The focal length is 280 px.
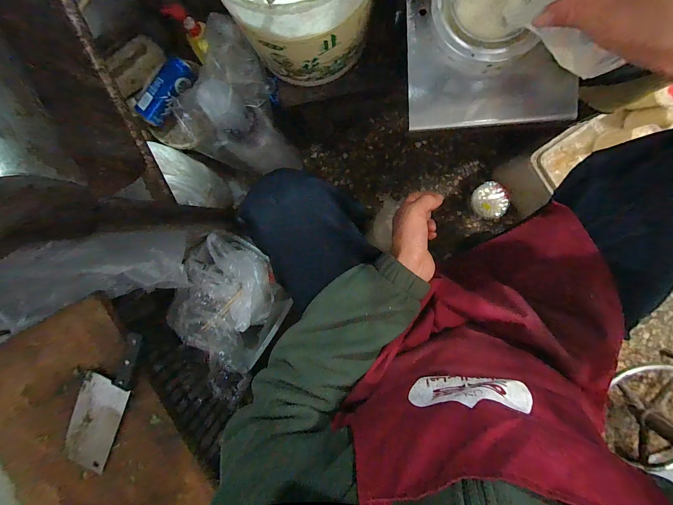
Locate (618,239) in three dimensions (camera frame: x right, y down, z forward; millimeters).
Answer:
(391, -18, 392)

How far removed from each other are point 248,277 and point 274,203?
0.548ft

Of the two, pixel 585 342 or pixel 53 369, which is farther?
pixel 53 369

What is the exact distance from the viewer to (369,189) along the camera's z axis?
87.7 centimetres

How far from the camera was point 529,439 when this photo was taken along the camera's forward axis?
0.750 feet

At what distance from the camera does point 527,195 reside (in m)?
0.793

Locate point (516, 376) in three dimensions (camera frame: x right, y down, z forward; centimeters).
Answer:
(23.4, 16.2, 36.8)

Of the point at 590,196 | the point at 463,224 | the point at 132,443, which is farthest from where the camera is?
the point at 463,224

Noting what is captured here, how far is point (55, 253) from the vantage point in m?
0.464

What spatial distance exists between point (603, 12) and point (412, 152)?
633mm

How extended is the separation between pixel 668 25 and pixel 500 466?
33.2 cm

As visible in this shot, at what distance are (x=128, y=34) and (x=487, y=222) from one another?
1.068m

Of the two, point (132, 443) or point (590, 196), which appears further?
point (132, 443)

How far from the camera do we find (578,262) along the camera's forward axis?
0.401m

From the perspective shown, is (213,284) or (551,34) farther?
(213,284)

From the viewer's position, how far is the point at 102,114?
1.116ft

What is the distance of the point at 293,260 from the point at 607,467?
0.536 m

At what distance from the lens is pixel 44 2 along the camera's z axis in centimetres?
34.0

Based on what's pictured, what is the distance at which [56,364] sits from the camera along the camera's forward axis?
495mm

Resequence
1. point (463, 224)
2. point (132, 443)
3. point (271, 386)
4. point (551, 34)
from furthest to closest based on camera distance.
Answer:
point (463, 224) → point (132, 443) → point (271, 386) → point (551, 34)

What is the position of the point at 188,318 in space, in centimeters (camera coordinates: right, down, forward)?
(-28.0, 12.5, 53.4)

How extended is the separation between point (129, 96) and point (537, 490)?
1.071 m

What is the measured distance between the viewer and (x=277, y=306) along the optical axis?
0.600m
